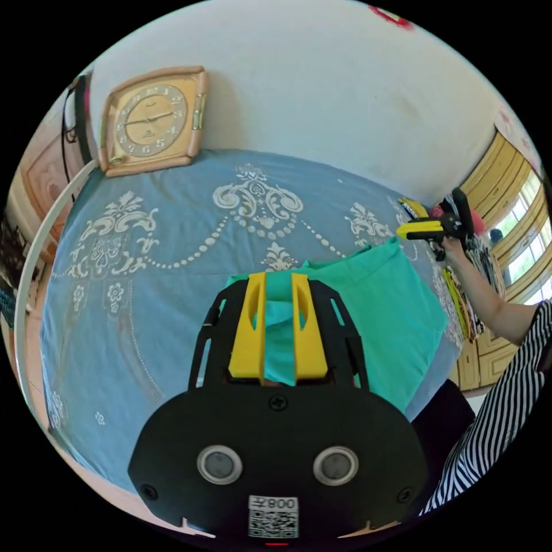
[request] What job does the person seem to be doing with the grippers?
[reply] They seem to be handling a green cloth on a bed, perhaps to fold it or spread it out.
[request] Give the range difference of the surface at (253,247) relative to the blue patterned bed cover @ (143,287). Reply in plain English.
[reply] 10.6cm farther.
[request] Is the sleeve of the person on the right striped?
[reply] Yes, it's striped.
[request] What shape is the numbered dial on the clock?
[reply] The clock's numbered dial is round.
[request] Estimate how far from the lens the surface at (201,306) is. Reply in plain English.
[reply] Approximately 26.3cm.
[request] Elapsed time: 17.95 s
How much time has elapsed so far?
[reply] So far, 17.95 s have elapsed.
